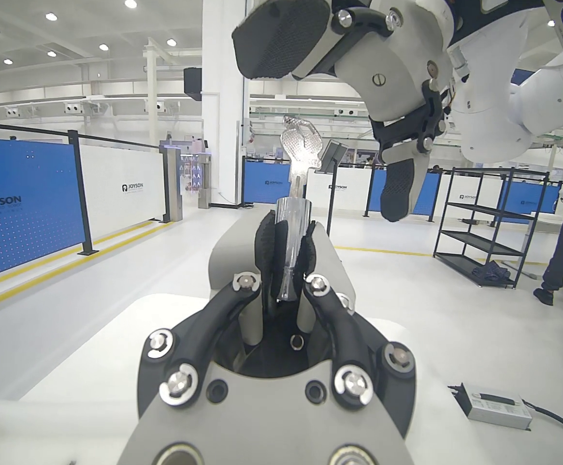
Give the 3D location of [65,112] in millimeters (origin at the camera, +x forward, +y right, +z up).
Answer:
(4477, -4693, 2615)

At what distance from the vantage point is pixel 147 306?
1.608ft

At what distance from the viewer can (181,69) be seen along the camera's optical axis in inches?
190.58

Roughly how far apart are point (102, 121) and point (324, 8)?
6.44 metres

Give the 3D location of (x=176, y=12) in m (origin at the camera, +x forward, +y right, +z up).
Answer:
(4.068, -2.022, 4.274)

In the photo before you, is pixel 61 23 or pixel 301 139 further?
pixel 61 23

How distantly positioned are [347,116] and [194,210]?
4380mm

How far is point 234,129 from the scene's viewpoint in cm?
448.2

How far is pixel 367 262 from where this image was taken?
8.624 ft

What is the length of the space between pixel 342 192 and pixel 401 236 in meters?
1.78

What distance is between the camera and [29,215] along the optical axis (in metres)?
1.65

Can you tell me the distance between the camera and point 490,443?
0.82 meters

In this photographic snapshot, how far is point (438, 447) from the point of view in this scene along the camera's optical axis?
267 mm

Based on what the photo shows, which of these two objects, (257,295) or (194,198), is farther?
(194,198)

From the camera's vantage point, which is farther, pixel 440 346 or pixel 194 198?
pixel 194 198

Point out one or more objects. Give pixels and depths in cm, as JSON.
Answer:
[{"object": "lock", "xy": [290, 218], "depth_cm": 11.8}]

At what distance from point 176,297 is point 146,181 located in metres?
3.14

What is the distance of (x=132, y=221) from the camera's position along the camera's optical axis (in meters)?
2.94
